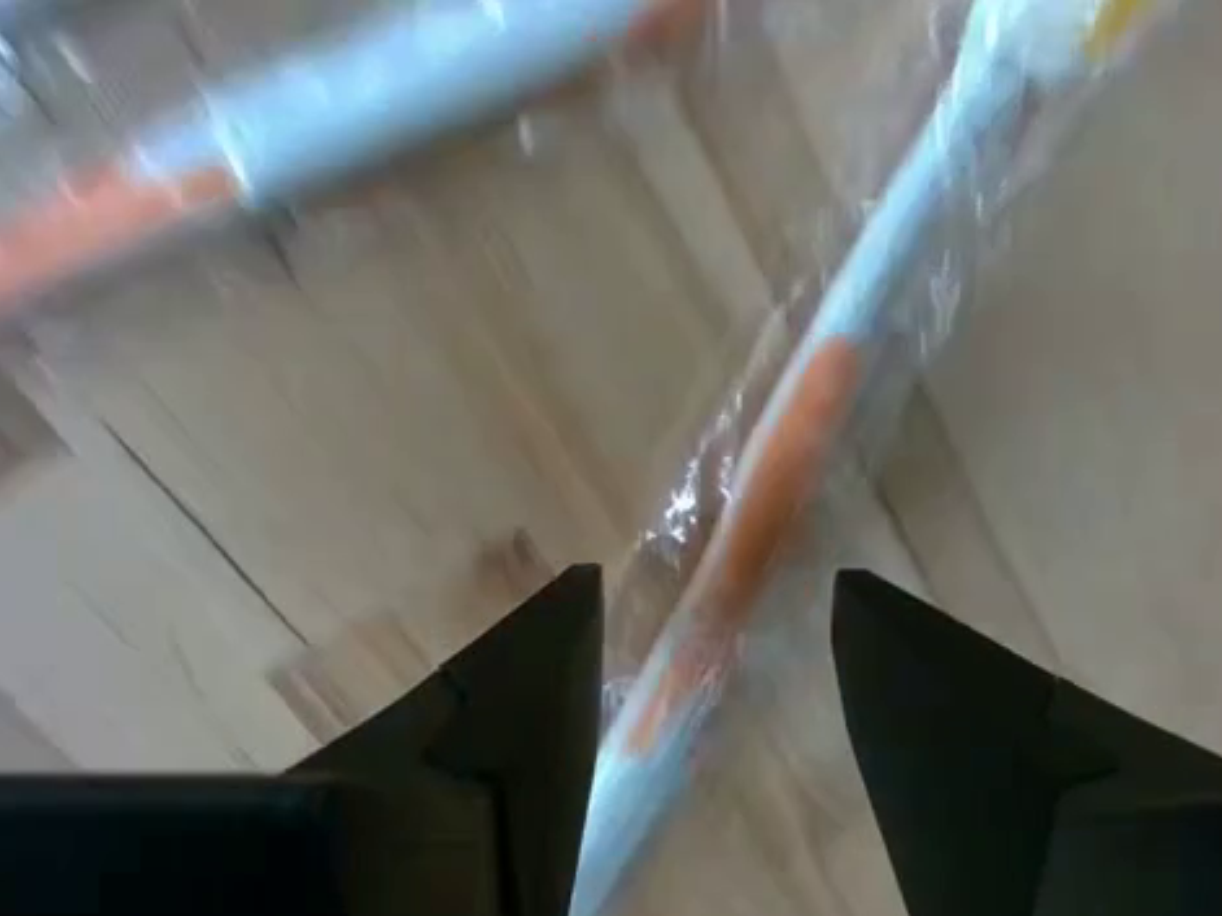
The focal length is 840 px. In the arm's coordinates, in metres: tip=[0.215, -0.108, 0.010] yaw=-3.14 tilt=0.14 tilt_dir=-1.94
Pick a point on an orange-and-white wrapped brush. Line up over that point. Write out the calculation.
Orange-and-white wrapped brush: pixel (769, 494)
Spot straight below the gripper: (710, 589)
Gap right in the picture: about 0.008 m
Gap up in the picture: about 0.015 m
Picture right, in the arm's axes = (cos(yaw), sin(yaw)) = (cos(-3.14), sin(-3.14)) = (-1.000, -0.002)
Picture up, in the arm's axes = (-sin(yaw), cos(yaw)) = (0.002, -1.000)
Move = gap right * picture right + gap up * picture up = 0.008 * (-1.000, -0.002) + 0.015 * (0.002, -1.000) = (-0.008, -0.015) m
New position = tip + move = (0.215, -0.108) + (-0.008, -0.015) = (0.207, -0.123) m
Distance to move = sqrt((-0.008)^2 + (-0.015)^2) = 0.017 m
Lined up before the move (within 0.02 m)? 0.017 < 0.02, so yes
